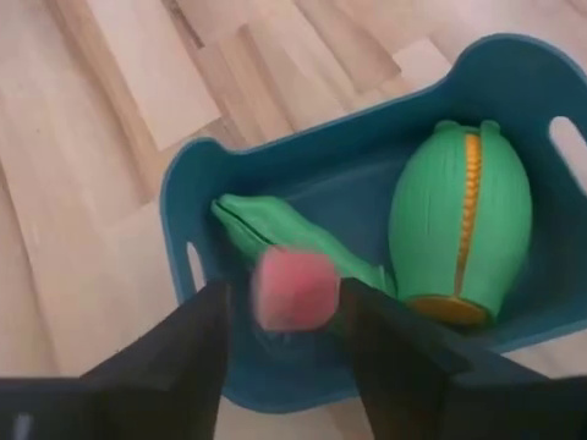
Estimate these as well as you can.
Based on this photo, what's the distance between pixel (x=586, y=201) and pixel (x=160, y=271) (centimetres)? approx. 18.4cm
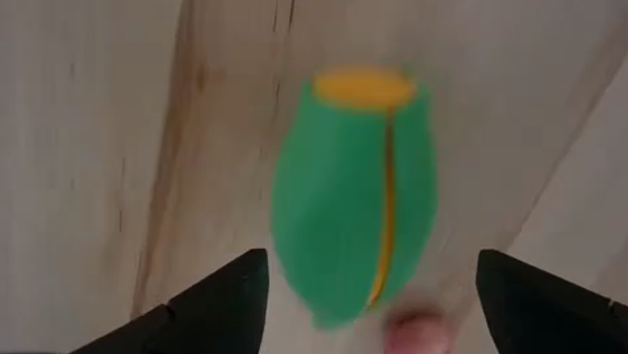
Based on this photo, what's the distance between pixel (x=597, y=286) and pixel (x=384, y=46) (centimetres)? approx. 14.4cm
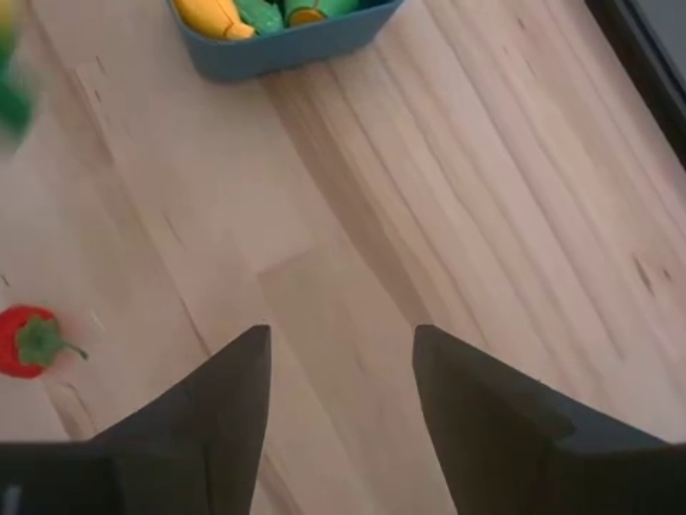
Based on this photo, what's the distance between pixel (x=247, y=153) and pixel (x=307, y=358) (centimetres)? approx. 14.0cm
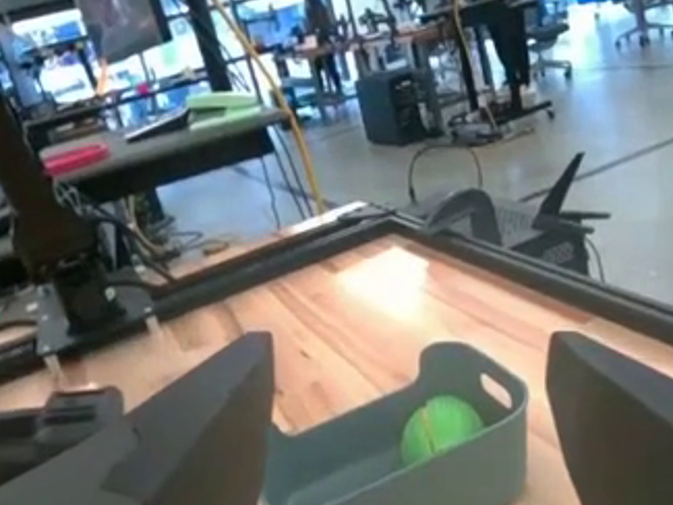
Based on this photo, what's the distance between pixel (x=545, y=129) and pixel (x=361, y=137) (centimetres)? approx. 142.1cm
